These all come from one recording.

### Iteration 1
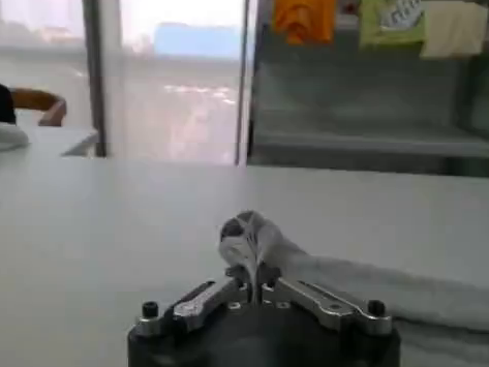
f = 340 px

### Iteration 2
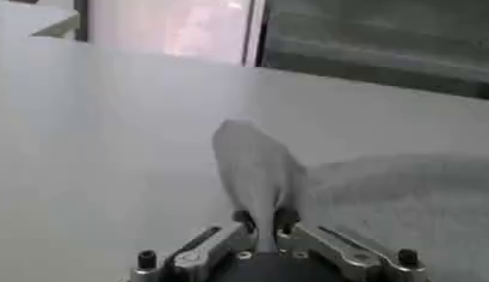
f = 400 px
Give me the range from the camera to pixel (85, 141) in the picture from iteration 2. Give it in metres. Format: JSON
{"result_m": 0.30}
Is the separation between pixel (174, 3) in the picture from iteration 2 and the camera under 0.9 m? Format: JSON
{"result": false}
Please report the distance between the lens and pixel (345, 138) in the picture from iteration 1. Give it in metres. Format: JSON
{"result_m": 1.14}
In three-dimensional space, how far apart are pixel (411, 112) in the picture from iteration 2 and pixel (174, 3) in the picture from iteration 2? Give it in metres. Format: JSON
{"result_m": 1.35}
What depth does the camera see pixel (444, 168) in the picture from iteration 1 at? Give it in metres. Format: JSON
{"result_m": 1.57}
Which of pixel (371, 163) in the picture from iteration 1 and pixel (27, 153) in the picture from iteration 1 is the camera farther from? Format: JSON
{"result": "pixel (371, 163) in the picture from iteration 1"}
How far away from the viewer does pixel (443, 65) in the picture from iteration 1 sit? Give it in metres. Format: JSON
{"result_m": 1.45}
